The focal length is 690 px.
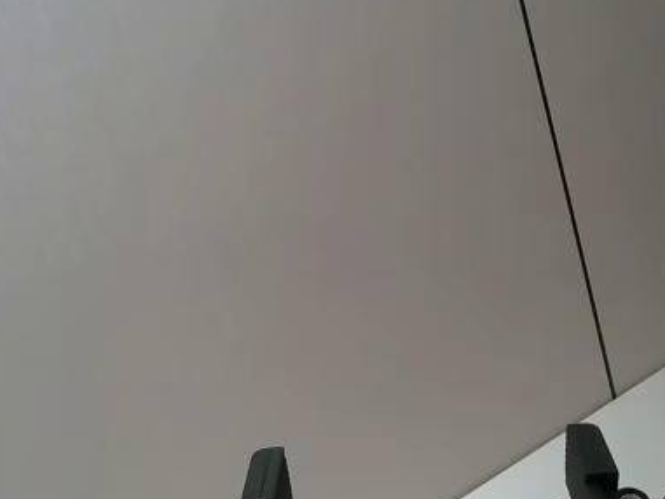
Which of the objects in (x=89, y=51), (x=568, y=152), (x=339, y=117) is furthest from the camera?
(x=568, y=152)

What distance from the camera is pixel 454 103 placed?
518 mm

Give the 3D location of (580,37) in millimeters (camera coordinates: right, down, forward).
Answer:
(205, -176, 551)

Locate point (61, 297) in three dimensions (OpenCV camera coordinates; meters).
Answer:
(-0.167, 0.030, 0.442)

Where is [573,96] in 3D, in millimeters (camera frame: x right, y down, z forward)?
(202, -128, 559)

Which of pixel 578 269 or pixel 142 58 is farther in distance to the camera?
pixel 578 269

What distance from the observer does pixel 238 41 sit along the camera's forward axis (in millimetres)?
451

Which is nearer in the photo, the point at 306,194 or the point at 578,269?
the point at 306,194

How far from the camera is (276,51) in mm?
461

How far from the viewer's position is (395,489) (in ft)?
1.834

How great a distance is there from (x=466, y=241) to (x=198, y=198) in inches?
8.46

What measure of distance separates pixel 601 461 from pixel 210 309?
350mm

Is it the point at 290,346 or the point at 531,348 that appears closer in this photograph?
the point at 290,346

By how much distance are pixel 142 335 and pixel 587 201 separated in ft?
1.250

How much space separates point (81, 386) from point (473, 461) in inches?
12.77

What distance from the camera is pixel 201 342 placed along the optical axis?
1.575ft

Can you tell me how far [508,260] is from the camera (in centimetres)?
56.5

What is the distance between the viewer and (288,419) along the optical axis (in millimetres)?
515

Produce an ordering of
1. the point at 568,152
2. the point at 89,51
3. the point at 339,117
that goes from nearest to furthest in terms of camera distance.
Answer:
the point at 89,51 < the point at 339,117 < the point at 568,152

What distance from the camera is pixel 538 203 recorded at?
566 mm

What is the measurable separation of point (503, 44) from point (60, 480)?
0.442 meters

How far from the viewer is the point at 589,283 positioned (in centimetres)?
60.3

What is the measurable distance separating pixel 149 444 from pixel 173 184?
6.99 inches
